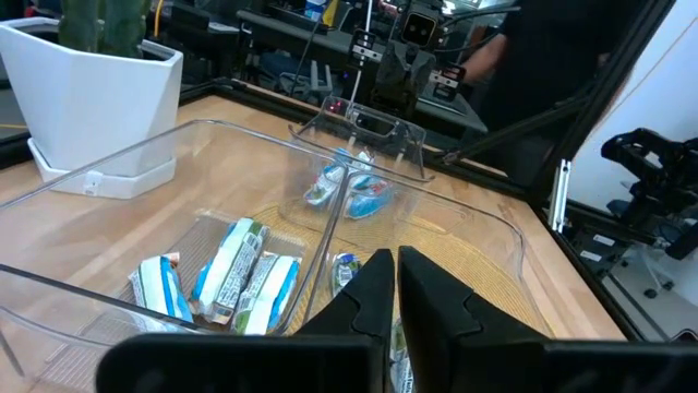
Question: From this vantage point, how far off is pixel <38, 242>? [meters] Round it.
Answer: It's 0.28 meters away.

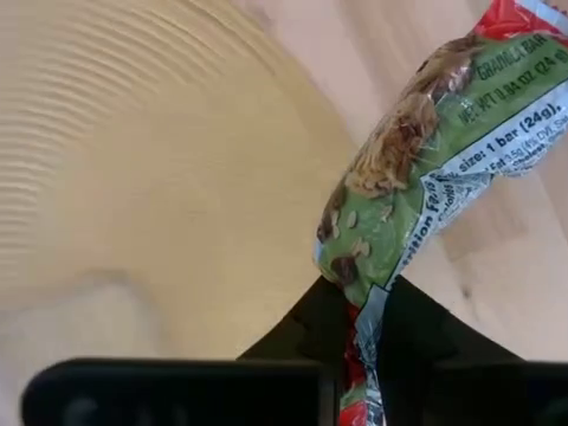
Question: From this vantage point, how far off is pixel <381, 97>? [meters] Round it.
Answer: It's 0.16 meters away.

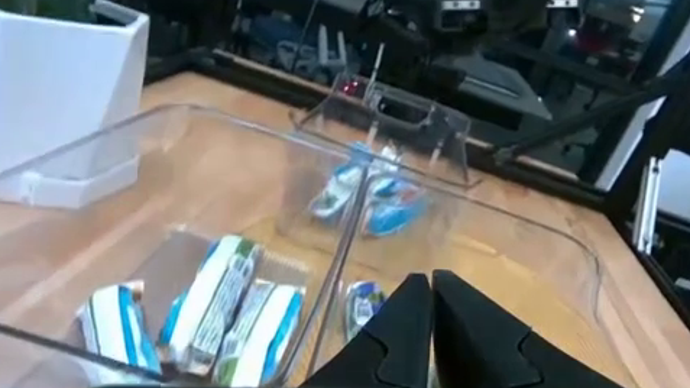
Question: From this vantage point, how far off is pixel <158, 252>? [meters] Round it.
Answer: It's 0.36 meters away.

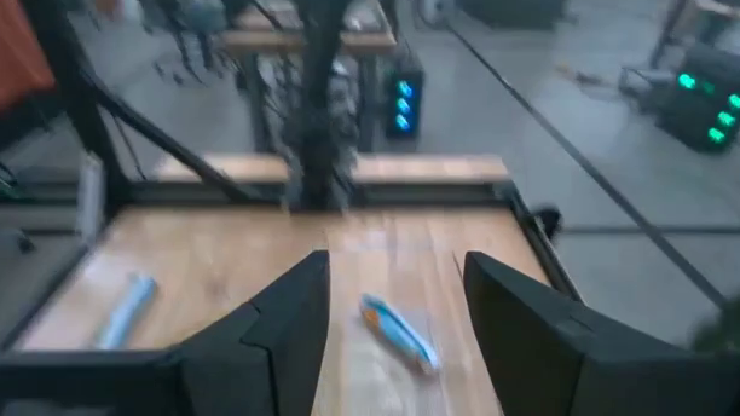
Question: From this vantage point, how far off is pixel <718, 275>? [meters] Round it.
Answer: It's 1.82 meters away.

